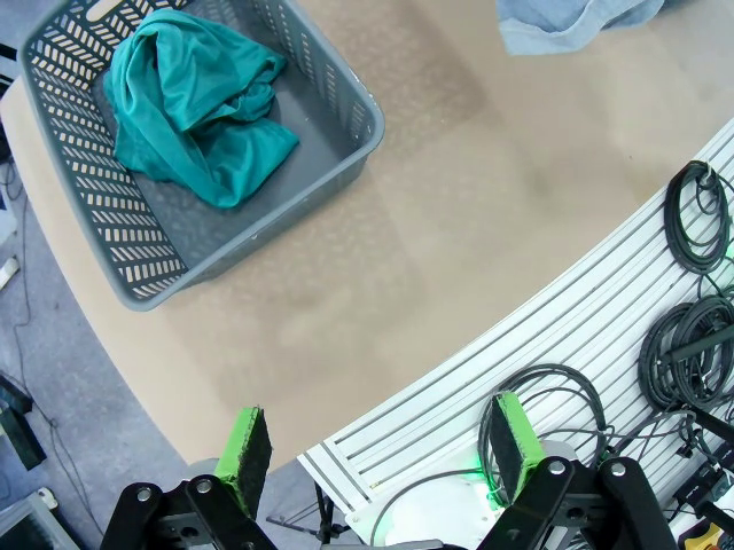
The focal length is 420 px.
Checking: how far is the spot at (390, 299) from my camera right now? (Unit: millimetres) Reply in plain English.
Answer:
The z-distance from the camera to the spot at (390, 299) is 390 millimetres.
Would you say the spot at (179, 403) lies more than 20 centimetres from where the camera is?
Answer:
yes
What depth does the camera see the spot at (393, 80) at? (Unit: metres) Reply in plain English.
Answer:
The range from the camera to the spot at (393, 80) is 0.377 metres.
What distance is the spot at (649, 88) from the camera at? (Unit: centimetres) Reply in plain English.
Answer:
The spot at (649, 88) sits 37.9 centimetres from the camera.
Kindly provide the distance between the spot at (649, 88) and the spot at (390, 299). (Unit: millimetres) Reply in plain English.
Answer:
A string stretched from the spot at (649, 88) to the spot at (390, 299) would measure 404 millimetres.
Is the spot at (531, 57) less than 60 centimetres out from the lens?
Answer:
yes
